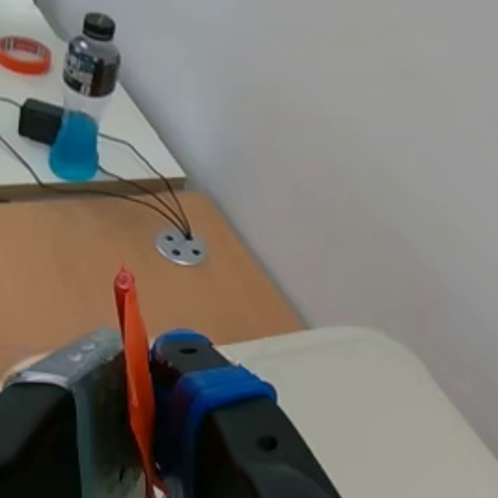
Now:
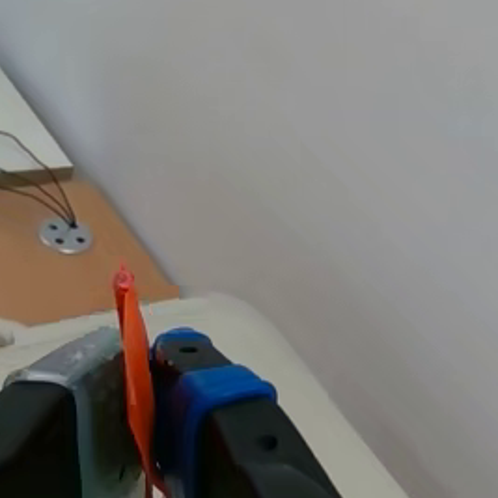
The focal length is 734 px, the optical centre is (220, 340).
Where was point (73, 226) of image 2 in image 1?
[189, 238]
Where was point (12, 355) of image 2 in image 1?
hidden
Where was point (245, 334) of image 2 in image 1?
[394, 367]
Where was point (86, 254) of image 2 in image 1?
[201, 267]
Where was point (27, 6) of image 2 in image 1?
[147, 14]
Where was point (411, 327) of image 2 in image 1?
out of view
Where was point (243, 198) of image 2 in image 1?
[373, 222]
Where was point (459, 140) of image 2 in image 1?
out of view
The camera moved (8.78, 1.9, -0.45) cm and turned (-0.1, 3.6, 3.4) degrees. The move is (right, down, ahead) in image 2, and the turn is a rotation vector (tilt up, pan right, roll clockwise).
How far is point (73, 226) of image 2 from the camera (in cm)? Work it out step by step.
In image 1: (189, 238)
Lens distortion: small
Without the rotation = (189, 238) rotated by (0.1, -3.6, -3.4) degrees = (137, 240)
Parallax in x = 137 - 73 = 64 px
Pixels from centre = 137 - 220 = -83 px
Depth = (focal length × move right - pixels from centre × move ahead) / parallax = (734 × 8.78 - (-83) × (-0.45)) / 64 = (6444.52 - 37.35) / 64 = 6407.17 / 64 = 100.1 cm
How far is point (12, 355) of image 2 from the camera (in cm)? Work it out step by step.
In image 1: hidden, so can't triangulate
Depth by eye ≈ 53.3 cm
